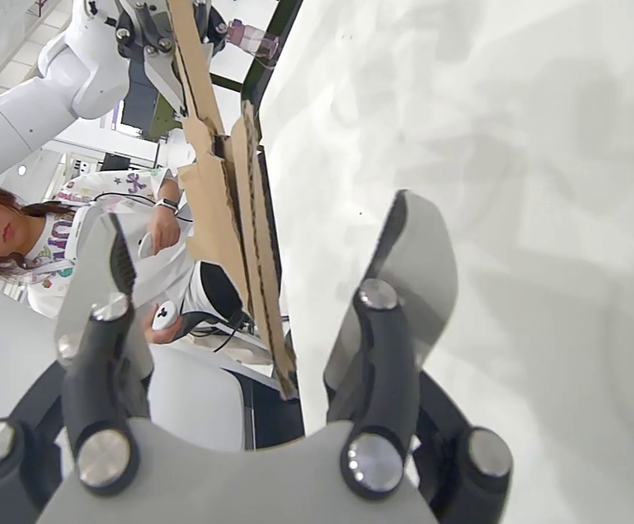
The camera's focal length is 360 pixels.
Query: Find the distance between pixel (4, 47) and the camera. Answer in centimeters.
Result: 445.3
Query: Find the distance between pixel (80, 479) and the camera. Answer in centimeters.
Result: 5.4
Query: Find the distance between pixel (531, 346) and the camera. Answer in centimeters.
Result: 20.4
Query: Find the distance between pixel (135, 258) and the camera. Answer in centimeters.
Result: 85.8
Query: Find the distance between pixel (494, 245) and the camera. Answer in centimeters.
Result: 22.8
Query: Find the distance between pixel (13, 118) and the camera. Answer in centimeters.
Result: 38.7
